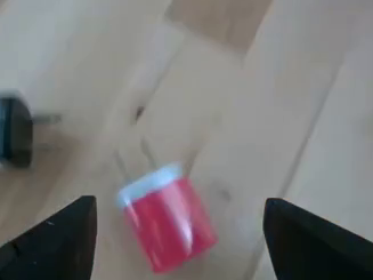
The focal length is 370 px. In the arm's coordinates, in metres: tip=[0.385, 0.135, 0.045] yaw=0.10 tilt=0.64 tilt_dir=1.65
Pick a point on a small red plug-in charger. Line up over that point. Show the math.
Small red plug-in charger: pixel (167, 222)
Spot straight below the gripper: (173, 220)
Error right in the image ≈ -0.003 m
Error up in the image ≈ -0.001 m
Image right, in the arm's axes = (cos(yaw), sin(yaw)) = (cos(0.10), sin(0.10)) = (0.995, 0.100)
Image up, in the arm's axes = (-sin(yaw), cos(yaw)) = (-0.100, 0.995)
Move = error right × image right + error up × image up = -0.003 × (0.995, 0.100) + (-0.001) × (-0.100, 0.995) = (-0.003, -0.001) m
New position = tip + move = (0.385, 0.135) + (-0.003, -0.001) = (0.382, 0.134) m
Length of the move = √((-0.003)² + (-0.001)²) = 0.003 m
Already lined up (within 0.02 m)? 0.003 < 0.02, so yes
